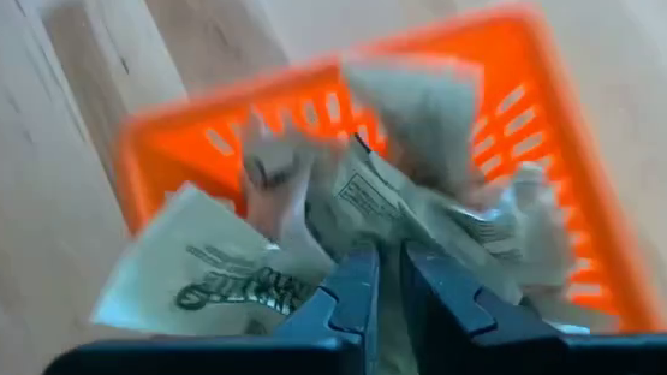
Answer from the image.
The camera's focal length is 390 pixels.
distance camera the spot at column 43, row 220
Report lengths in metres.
It's 0.164 metres away.
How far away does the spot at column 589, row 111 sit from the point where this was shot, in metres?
0.149 metres.
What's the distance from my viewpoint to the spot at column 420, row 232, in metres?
The spot at column 420, row 232 sits about 0.097 metres away.
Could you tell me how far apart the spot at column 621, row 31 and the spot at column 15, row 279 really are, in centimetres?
Roughly 26.5 centimetres.
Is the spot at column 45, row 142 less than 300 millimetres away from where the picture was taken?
Yes
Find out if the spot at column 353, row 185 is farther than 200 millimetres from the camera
No
